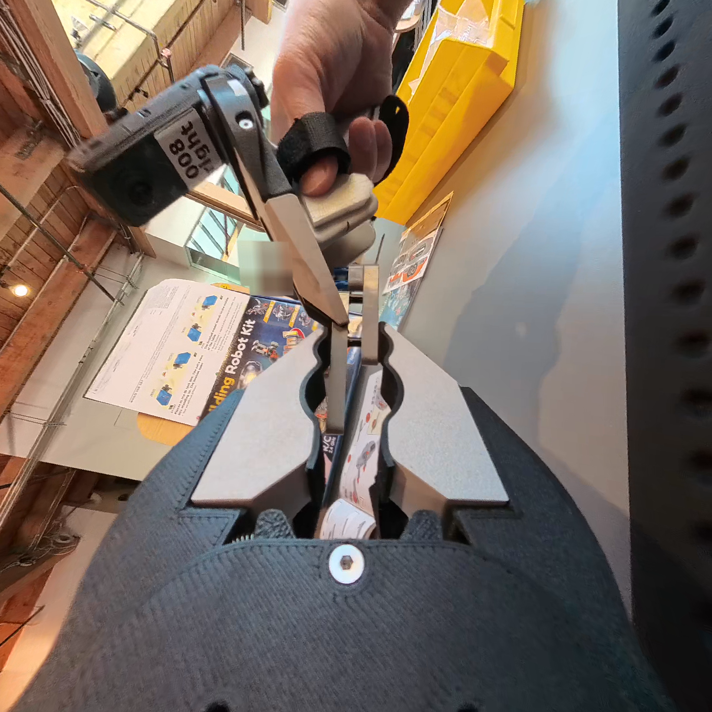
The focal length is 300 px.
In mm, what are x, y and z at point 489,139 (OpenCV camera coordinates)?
(165, -267, 368)

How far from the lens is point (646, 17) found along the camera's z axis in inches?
7.11

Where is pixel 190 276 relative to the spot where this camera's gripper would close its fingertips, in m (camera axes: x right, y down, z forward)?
(-2.585, -1.231, 4.502)

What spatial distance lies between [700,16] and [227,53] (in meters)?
7.241

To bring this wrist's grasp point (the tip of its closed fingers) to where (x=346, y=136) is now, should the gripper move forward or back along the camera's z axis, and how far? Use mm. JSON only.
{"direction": "forward", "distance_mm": 31}

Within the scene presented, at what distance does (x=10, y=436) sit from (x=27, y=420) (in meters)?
0.213

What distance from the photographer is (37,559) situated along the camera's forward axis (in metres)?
4.548

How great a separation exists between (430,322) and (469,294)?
0.066 meters

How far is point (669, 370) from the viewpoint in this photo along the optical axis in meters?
0.114

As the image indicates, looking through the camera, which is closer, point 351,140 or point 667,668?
point 667,668

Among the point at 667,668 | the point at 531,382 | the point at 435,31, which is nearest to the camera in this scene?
the point at 667,668

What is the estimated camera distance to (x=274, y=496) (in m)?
0.066

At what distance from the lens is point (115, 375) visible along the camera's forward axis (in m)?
0.578

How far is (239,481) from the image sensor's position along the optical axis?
0.221ft

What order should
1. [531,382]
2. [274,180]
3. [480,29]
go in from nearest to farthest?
[274,180], [531,382], [480,29]

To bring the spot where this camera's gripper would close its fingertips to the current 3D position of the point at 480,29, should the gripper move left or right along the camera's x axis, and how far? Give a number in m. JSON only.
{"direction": "right", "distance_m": 0.151}

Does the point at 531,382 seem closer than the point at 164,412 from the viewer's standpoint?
Yes

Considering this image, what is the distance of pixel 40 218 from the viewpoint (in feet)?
10.059

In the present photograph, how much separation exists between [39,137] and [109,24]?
5.075 feet

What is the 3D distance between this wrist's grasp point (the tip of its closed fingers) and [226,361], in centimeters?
41.5

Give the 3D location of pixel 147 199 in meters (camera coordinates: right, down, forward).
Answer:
(-0.131, -0.098, 0.187)

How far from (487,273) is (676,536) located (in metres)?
0.228

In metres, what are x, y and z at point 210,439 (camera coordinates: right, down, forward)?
(-0.038, 0.022, 0.078)

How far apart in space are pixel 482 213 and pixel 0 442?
5463 millimetres

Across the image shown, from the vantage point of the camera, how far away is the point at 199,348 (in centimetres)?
59.0

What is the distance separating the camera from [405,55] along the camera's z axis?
2.445 meters

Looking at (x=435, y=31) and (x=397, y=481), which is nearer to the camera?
(x=397, y=481)
